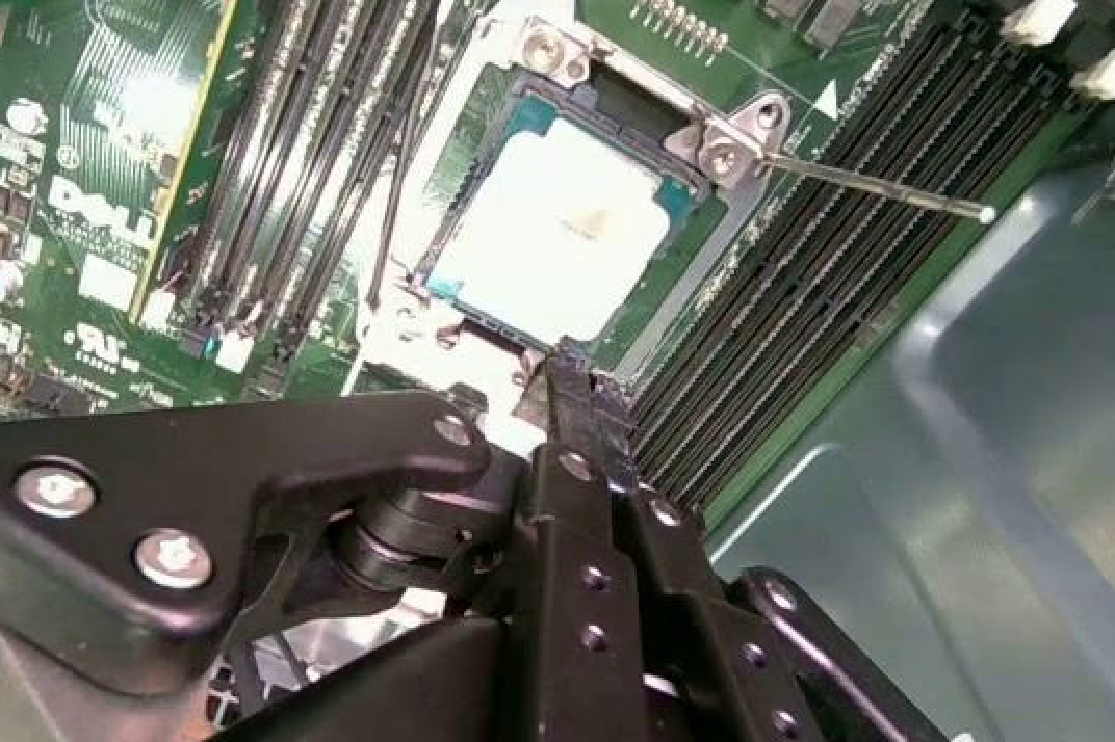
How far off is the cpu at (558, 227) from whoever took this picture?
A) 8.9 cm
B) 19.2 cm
B
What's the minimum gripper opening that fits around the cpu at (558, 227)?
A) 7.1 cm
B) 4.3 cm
B
